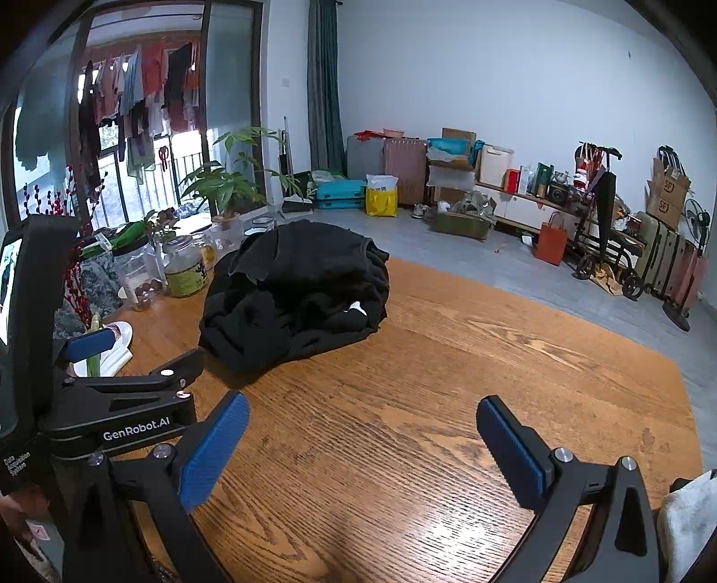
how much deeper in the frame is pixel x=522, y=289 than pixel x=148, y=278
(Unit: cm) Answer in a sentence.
Pixel x=522, y=289 is farther by 91.6 cm.
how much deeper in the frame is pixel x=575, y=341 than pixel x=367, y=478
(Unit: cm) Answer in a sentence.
Pixel x=575, y=341 is farther by 14.9 cm.
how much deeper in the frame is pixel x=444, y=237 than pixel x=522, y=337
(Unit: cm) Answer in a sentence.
Pixel x=444, y=237 is farther by 155.2 cm.
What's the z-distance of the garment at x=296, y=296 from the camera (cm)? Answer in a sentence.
It's 36.3 cm away.
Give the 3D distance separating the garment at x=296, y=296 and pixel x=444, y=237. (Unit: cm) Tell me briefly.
approx 182.0 cm
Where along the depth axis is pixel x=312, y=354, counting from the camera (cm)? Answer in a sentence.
The depth is 37.1 cm.
